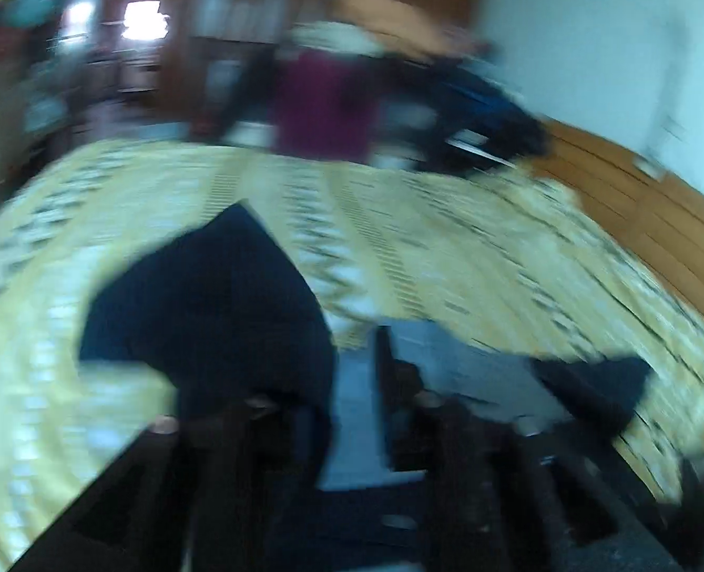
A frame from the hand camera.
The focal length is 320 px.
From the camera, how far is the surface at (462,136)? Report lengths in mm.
1326 mm
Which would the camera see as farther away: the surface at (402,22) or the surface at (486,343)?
the surface at (402,22)
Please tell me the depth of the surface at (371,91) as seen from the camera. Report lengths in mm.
1240 mm
